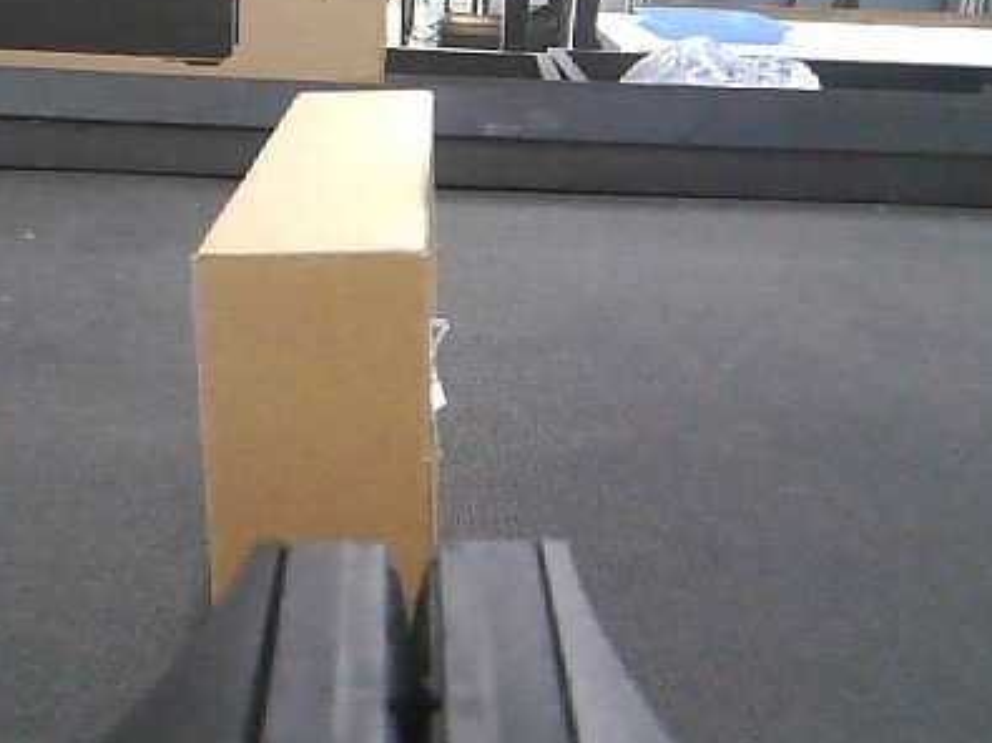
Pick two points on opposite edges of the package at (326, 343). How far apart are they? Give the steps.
True size ≈ 5.4 cm
Edge pixels: (197, 343), (430, 343)
Apparent size = 430 - 197 = 233 px
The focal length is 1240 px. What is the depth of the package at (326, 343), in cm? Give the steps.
Depth = focal length · true size / apparent size = 1240 · 5.4 / 233 = 28.7 cm
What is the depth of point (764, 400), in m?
0.585
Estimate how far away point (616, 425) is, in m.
0.552
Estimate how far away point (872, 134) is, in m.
0.943
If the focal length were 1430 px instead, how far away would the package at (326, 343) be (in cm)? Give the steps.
Depth = focal length · true size / apparent size = 1430 · 5.4 / 233 = 33.1 cm
